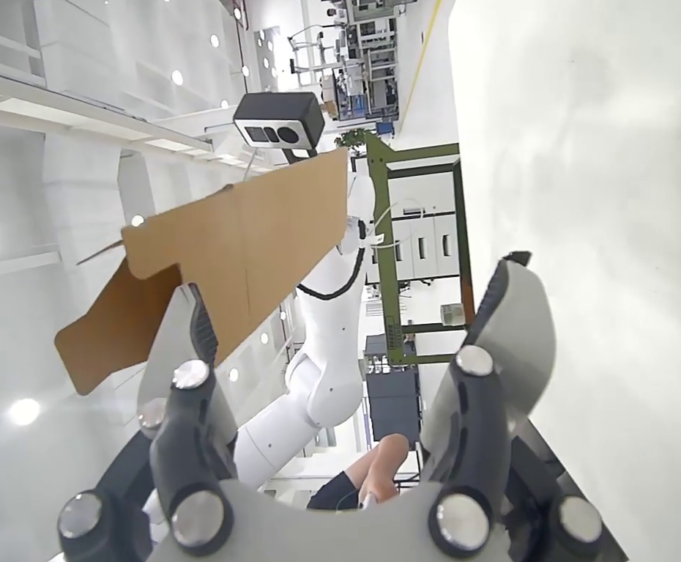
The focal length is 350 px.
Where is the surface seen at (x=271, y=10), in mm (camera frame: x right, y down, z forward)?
(-1139, -4371, 5406)

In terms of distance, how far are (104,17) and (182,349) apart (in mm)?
5627

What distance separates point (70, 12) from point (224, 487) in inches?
212.60

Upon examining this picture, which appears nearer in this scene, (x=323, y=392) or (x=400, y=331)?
(x=323, y=392)

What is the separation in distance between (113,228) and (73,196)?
1.700ft

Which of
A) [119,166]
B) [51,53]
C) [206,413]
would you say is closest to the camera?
[206,413]

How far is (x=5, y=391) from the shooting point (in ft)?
9.592

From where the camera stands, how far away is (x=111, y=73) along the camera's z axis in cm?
400.8

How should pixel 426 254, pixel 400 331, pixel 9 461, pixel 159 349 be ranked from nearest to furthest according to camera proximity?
1. pixel 159 349
2. pixel 400 331
3. pixel 426 254
4. pixel 9 461

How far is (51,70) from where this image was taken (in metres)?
3.445

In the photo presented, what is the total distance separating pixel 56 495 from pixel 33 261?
225.4 cm

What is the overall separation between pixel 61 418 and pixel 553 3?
4.515 m

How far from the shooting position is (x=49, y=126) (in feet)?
11.071

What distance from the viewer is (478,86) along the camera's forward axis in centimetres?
46.1

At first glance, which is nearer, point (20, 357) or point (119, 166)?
point (20, 357)

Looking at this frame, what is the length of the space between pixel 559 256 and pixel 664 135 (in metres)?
0.153

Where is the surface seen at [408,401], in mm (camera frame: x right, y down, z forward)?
(730, 1316, 3864)

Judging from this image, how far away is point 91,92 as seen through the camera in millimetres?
3790

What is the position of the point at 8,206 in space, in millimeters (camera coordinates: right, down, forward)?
(-3114, -699, 3136)

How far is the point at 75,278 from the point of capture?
3.576m

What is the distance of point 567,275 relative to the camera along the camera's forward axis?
30.9cm

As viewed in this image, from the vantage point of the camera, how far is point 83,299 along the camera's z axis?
3.621 metres

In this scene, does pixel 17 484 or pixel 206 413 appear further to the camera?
pixel 17 484
